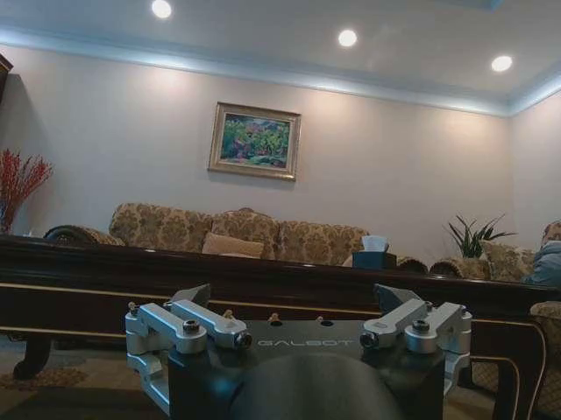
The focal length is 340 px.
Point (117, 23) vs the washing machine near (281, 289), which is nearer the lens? not in this picture
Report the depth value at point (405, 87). 11.4 feet
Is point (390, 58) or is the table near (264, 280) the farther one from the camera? point (390, 58)
